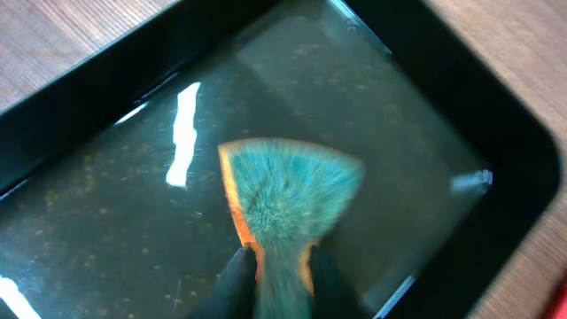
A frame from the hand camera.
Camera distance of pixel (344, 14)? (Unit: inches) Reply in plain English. The z-distance from the camera to pixel (344, 14) is 7.3 in.
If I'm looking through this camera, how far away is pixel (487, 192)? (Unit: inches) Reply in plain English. The depth of pixel (487, 192) is 6.8 in.
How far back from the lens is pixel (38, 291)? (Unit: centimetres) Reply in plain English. Pixel (38, 291) appears at a camera distance of 13.1 cm.
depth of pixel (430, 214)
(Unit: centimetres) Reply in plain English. The range from the camera to pixel (430, 214) is 17.0 cm.
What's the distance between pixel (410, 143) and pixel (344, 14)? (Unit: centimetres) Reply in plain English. Measured point to point, pixel (410, 143) and pixel (344, 14) are 9.4 cm apart.
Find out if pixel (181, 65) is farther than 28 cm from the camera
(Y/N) N.
